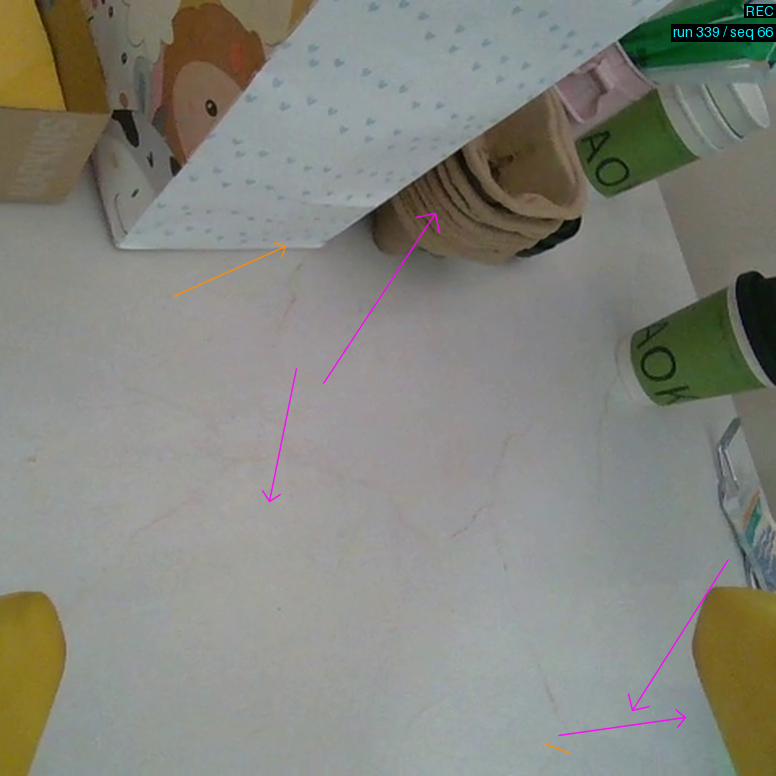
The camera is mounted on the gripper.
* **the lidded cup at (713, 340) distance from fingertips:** 444 millimeters
